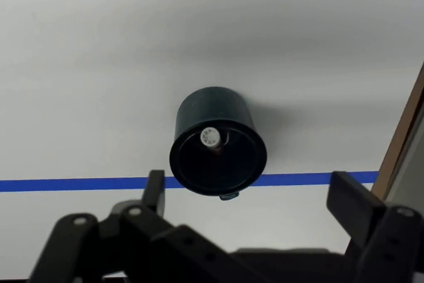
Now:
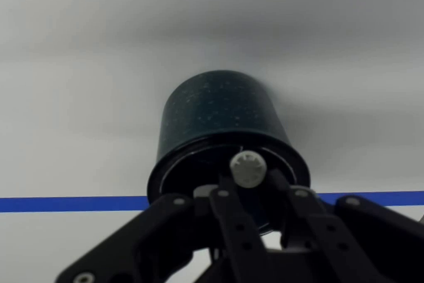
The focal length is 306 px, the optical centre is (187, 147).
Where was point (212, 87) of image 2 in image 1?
[206, 96]
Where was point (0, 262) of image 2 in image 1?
hidden
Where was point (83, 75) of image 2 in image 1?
[125, 91]
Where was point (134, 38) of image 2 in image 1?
[158, 67]
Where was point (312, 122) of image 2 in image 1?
[277, 119]
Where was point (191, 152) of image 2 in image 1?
[194, 132]
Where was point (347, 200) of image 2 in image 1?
on the gripper
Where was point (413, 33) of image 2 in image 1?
[333, 60]
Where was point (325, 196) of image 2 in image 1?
[294, 175]
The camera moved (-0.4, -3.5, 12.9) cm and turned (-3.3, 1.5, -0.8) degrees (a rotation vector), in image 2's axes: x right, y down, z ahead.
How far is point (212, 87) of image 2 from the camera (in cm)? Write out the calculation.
Match in image 1: (206, 96)
Lens distortion: small
Without the rotation = (206, 96) rotated by (3.3, -1.5, 0.8) degrees = (199, 78)
Disparity in x = 199 - 212 = -13 px
Pixels from centre = 199 - 187 = 12 px
Depth = (focal length · move right - pixels from centre · move ahead) / disparity = (306 · (-0.4) - 12 · 12.9) / (-13) = (-122.4 - 154.8) / (-13) = -277.2 / (-13) = 21.3 cm
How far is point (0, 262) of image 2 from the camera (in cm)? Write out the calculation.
Match in image 1: hidden, so can't triangulate
Estimated depth ≈ 40.1 cm
